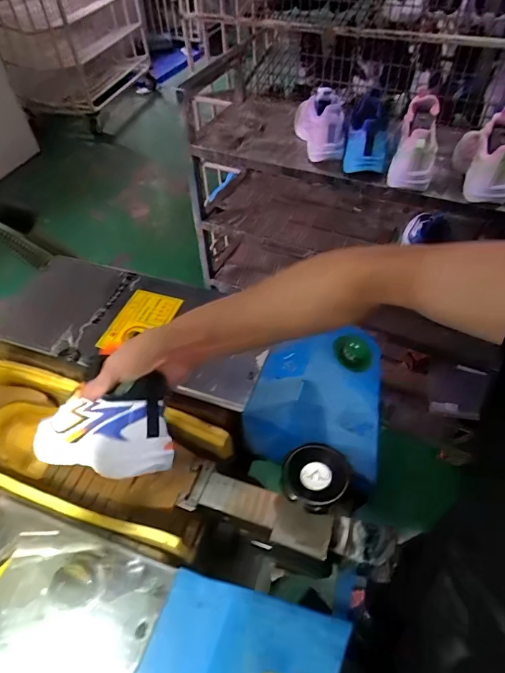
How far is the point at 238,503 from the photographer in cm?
48.3

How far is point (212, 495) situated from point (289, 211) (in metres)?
0.869

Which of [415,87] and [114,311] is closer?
[114,311]

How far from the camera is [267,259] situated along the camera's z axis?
4.382 ft

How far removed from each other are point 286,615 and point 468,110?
4.640 ft

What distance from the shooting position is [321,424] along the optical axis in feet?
1.713

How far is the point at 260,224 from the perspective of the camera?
1166mm

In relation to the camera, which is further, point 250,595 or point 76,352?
point 76,352

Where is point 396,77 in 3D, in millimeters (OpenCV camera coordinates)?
(428, -769, 1250)

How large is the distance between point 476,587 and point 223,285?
3.626 ft

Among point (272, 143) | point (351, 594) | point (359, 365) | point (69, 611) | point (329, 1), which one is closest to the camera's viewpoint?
point (69, 611)

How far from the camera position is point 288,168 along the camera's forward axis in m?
0.933

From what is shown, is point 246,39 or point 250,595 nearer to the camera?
point 250,595

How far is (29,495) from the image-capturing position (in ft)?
1.580

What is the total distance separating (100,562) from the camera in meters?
0.415

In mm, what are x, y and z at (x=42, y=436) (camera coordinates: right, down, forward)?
(-263, 126, 528)

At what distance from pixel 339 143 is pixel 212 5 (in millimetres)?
911

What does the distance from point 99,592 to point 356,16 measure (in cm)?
154.3

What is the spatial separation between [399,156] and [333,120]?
154 mm

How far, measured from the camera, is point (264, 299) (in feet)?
1.361

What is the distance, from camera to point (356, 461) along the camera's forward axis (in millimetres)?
504

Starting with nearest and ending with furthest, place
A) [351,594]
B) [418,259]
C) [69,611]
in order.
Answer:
1. [418,259]
2. [69,611]
3. [351,594]

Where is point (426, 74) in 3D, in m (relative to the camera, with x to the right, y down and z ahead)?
(0.529, -0.795, 1.277)
